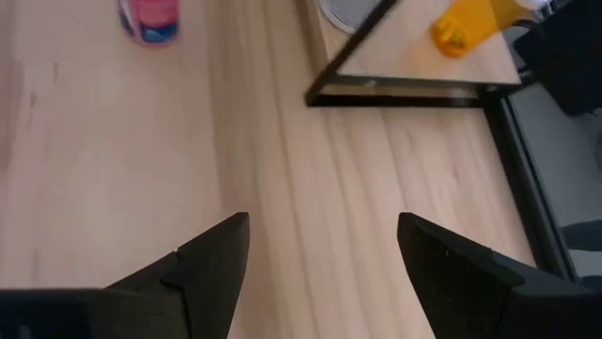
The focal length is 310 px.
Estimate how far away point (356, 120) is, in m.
0.258
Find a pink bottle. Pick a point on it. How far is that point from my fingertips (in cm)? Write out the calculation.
Where the fingertips would meet: pixel (328, 224), depth ≈ 10.9 cm
Pink bottle: pixel (149, 15), depth ≈ 18.8 cm
Ahead = object depth − fingertip depth = 18.8 − 10.9 = 7.9 cm
Right of the fingertips ≈ -10.4 cm
Down from the fingertips ≈ -11.6 cm
Straight-line distance = √(ahead² + right² + down²) = √(7.9² + (-10.4)² + (-11.6)²) = 17.5 cm
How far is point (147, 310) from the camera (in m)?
0.046
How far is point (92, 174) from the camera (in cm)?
17.9
